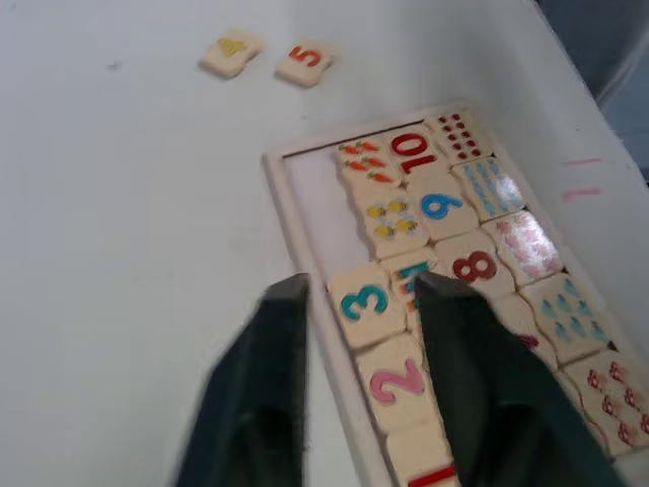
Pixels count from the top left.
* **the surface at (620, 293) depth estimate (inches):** 7.4
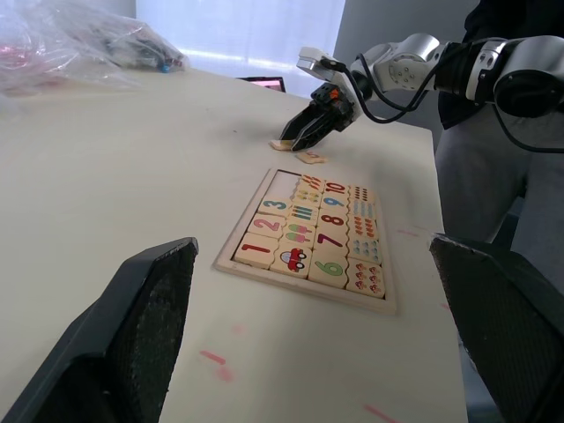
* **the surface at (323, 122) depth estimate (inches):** 18.5
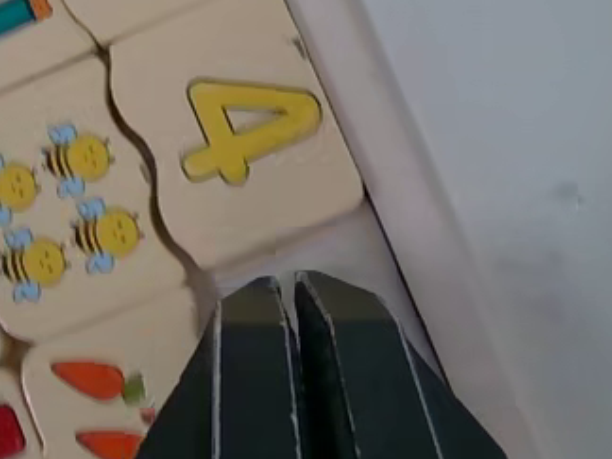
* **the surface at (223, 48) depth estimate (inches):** 4.3
